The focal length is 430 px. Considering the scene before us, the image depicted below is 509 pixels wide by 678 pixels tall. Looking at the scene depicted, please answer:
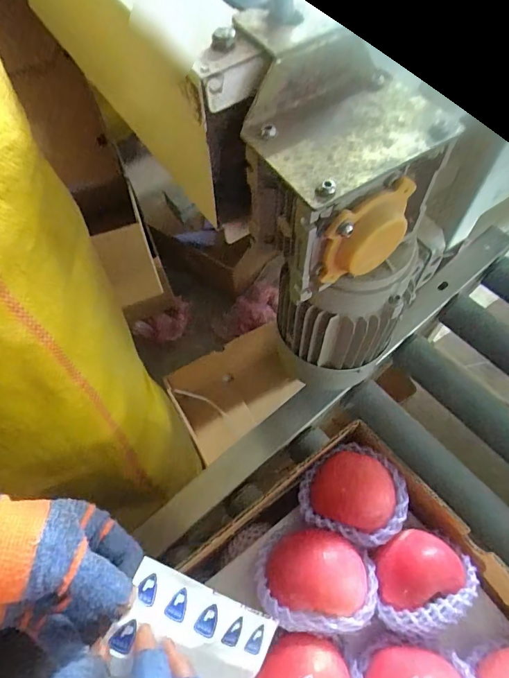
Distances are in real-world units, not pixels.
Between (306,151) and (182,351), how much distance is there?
3.348 ft

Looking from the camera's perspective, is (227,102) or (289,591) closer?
(227,102)

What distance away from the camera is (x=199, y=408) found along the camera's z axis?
110.8cm

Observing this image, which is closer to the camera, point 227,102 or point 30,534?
point 30,534

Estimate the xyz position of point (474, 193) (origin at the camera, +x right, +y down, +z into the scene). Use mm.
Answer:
(326, -215, 633)

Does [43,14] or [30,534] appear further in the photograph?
[43,14]

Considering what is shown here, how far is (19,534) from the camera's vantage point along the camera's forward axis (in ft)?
0.717

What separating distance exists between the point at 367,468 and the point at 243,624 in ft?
0.626

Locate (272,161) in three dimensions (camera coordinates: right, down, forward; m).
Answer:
(0.011, -0.108, 0.260)

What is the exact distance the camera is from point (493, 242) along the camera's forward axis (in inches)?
28.04

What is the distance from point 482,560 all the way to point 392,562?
3.19 inches

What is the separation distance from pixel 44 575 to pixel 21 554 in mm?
15

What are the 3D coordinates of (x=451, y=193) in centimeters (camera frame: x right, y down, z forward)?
(29.1, -21.4, 63.0)

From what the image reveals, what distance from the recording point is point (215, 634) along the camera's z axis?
0.245m

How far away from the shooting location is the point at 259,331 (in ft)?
3.386

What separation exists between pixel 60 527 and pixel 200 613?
0.094 metres

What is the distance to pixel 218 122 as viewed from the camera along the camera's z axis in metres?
0.275

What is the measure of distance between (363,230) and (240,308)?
0.886m

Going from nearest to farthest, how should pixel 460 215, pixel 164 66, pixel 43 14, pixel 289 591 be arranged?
pixel 289 591
pixel 164 66
pixel 43 14
pixel 460 215

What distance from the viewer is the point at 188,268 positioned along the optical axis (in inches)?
48.55

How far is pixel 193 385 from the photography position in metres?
1.167

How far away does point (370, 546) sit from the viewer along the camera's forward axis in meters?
0.390

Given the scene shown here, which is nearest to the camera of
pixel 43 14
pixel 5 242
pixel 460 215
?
pixel 5 242
